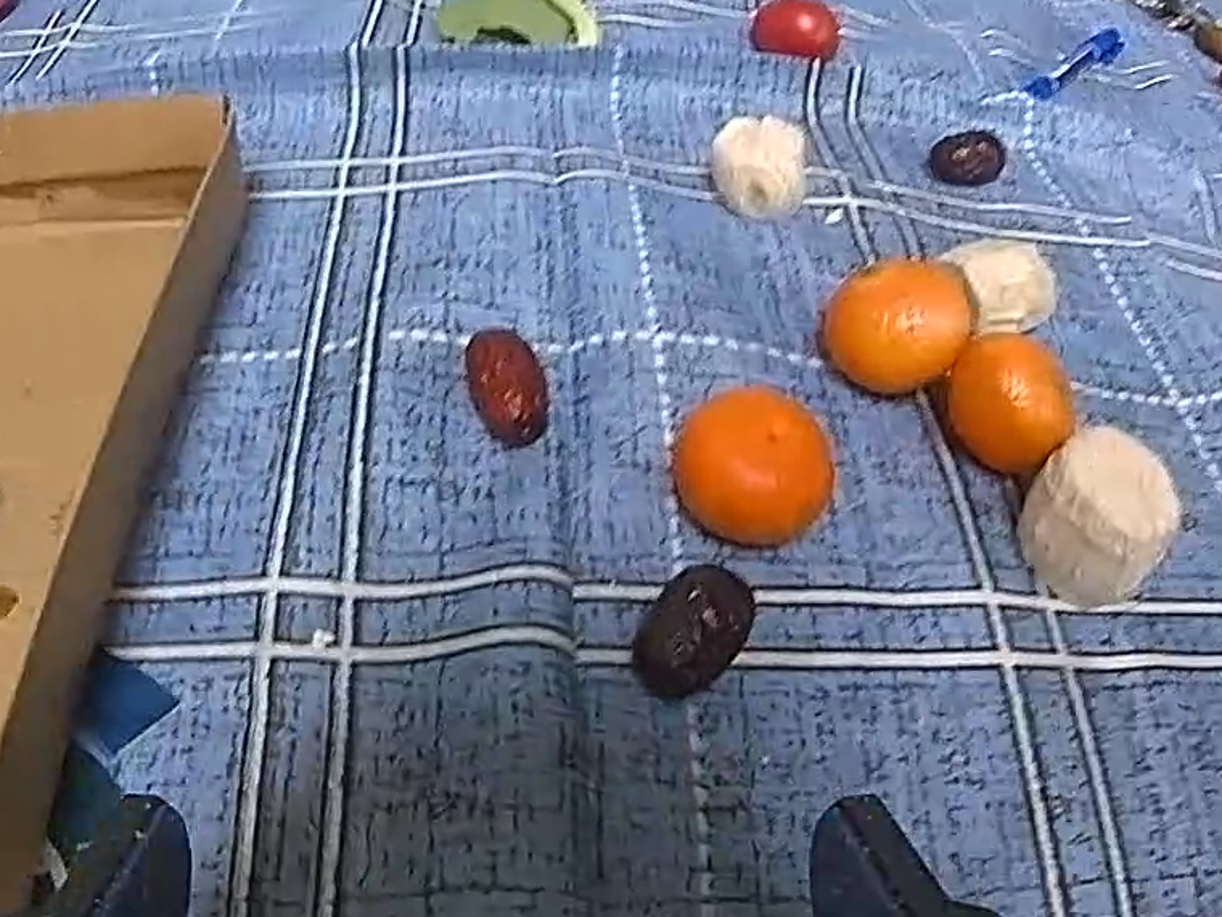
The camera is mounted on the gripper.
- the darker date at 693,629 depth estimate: 18 cm
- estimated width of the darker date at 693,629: 2 cm
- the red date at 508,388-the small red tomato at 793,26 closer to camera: the red date
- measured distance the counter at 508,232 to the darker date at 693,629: 14 cm
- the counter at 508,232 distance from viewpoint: 26 cm
